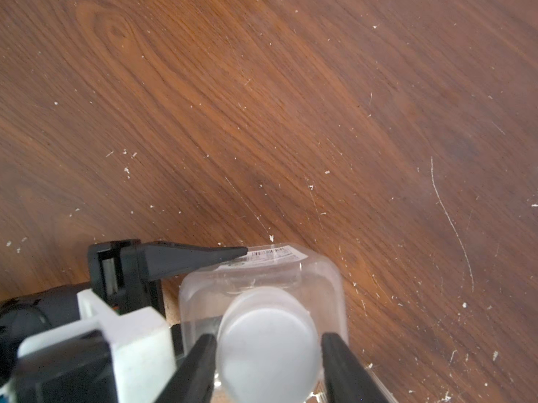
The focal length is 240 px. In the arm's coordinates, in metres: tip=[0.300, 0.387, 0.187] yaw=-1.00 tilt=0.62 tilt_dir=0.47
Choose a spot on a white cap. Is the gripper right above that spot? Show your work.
White cap: at (268, 365)
Spot straight below the gripper: (260, 347)
Offset right in the image ~ 0.001 m
Offset up in the image ~ -0.003 m
Image right, in the arm's axes = (cos(yaw), sin(yaw)) = (cos(-1.00), sin(-1.00)) = (0.540, -0.841)
Image up, in the arm's axes = (-sin(yaw), cos(yaw)) = (0.841, 0.540)
Move = offset right * image right + offset up * image up = 0.001 * (0.540, -0.841) + (-0.003) * (0.841, 0.540) = (-0.002, -0.002) m
Goal = tip + move = (0.300, 0.387) + (-0.002, -0.002) = (0.298, 0.385) m
Length of the move = sqrt((-0.002)**2 + (-0.002)**2) = 0.003 m
Lined up (within 0.02 m)? 0.003 < 0.02, so yes
